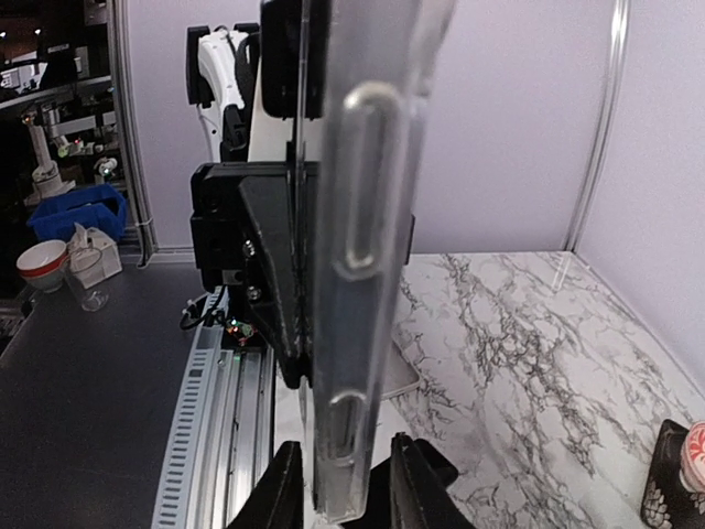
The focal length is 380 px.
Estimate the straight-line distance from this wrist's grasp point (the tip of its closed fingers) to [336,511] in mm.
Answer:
21

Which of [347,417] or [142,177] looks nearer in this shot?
[347,417]

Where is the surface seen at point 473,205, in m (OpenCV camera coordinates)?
(0.291, -0.126, 0.814)

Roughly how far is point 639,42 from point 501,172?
469 millimetres

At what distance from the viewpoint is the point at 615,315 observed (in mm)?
626

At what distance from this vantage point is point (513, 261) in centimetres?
78.6

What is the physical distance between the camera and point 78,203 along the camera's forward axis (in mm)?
816

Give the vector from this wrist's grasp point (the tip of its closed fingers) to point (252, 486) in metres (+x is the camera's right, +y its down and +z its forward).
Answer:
(-0.100, 0.193, 0.264)

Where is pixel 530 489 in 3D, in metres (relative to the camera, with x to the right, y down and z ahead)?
(0.217, 0.264, 0.348)

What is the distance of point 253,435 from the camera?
415 mm

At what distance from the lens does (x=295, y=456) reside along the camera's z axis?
83 mm

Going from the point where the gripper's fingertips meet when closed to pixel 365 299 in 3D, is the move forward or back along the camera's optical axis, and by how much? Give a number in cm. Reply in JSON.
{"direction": "back", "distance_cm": 2.9}

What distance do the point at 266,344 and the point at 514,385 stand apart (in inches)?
14.48

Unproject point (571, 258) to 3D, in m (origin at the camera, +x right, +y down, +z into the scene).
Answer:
(0.557, -0.008, 0.815)

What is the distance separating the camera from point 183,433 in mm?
406

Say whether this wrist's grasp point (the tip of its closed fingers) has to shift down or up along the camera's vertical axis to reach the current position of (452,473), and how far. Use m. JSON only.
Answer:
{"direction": "down", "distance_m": 0.186}

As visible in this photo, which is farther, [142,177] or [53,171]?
[53,171]

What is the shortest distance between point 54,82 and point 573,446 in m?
1.144

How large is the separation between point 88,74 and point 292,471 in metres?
0.933

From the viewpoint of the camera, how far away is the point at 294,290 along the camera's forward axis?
0.112 meters

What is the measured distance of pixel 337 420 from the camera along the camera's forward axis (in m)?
0.078

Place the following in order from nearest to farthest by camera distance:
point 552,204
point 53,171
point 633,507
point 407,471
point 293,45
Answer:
point 407,471 < point 293,45 < point 633,507 < point 552,204 < point 53,171

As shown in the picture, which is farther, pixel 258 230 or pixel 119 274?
pixel 119 274

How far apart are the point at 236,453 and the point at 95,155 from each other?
1058mm

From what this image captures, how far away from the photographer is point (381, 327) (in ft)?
0.224

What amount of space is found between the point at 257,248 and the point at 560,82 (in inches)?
33.25

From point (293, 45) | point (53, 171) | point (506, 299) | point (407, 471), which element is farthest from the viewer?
point (53, 171)
